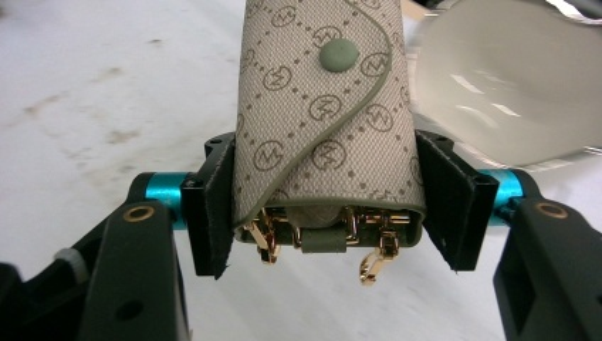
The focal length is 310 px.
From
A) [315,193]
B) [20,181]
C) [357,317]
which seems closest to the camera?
[315,193]

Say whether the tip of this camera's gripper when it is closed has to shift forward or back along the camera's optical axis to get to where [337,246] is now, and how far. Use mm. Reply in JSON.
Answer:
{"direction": "back", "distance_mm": 23}

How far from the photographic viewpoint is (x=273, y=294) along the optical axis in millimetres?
182

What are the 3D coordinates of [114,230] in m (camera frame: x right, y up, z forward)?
(-0.039, -0.013, 0.065)

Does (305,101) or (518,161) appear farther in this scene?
(518,161)

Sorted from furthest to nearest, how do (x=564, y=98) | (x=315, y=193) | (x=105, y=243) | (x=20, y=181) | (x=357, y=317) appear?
(x=564, y=98) > (x=20, y=181) > (x=357, y=317) > (x=315, y=193) > (x=105, y=243)

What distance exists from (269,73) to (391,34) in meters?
0.04

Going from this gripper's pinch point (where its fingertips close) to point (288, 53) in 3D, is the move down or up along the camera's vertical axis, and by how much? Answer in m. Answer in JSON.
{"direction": "up", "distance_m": 0.043}

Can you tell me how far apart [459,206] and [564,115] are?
0.701ft

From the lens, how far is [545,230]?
65 mm

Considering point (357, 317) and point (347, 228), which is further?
point (357, 317)

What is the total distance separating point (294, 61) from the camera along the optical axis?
3.70 inches

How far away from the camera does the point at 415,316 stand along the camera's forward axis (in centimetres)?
18.4

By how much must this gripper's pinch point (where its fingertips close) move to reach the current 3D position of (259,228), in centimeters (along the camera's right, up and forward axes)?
(-2.1, -1.0, -2.2)

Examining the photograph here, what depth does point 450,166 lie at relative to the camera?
0.08 metres

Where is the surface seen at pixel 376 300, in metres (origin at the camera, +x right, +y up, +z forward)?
(0.046, -0.079, 0.186)

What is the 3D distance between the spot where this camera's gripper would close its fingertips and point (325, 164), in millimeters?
30

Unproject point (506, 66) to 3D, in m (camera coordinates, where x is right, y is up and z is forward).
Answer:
(0.159, 0.080, 0.236)

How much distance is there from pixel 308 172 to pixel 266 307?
0.408 feet

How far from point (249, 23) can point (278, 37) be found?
0.01m

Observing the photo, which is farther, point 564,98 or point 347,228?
point 564,98

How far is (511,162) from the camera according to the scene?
0.23m

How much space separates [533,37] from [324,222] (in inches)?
9.10

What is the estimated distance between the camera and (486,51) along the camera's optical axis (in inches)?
9.28

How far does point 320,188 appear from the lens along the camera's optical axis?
0.08m

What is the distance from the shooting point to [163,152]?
0.22 metres

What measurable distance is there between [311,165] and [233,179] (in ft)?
0.08
